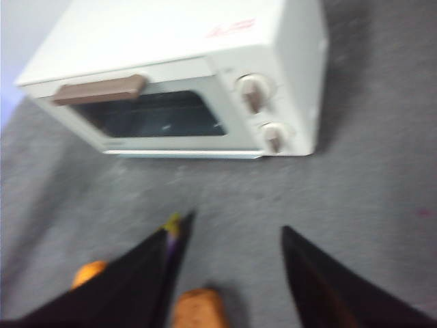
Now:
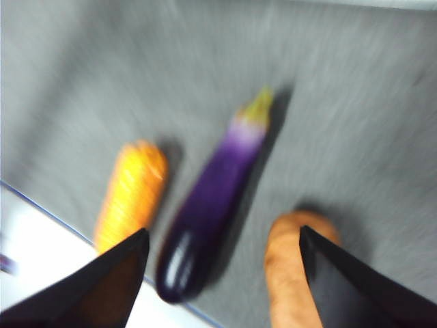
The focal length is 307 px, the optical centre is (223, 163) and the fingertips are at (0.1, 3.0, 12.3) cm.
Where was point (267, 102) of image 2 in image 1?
[177, 219]
